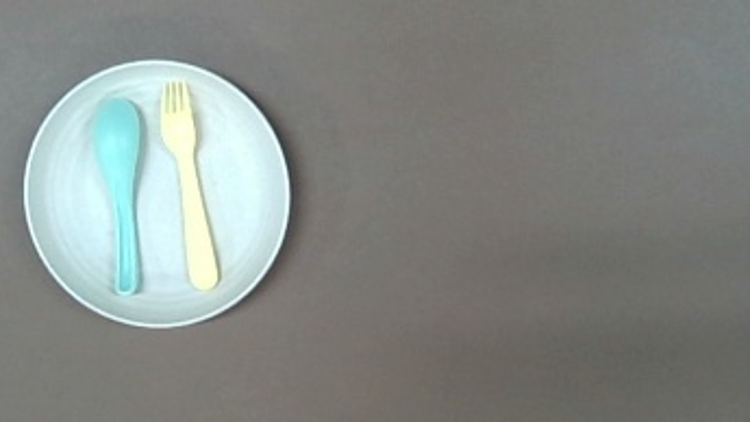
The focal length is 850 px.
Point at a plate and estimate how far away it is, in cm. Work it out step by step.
Position in the image: (259, 172)
Edge pixels: (22, 194), (290, 194)
Size in the image = 290 - 22 = 268 px
Physical size: about 20.2 cm
Distance = focal length * physical size / size in the image = 850 * 20.2 / 268 = 64.1 cm
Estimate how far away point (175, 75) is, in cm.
63.4
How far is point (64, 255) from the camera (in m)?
0.641
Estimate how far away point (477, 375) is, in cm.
65.4
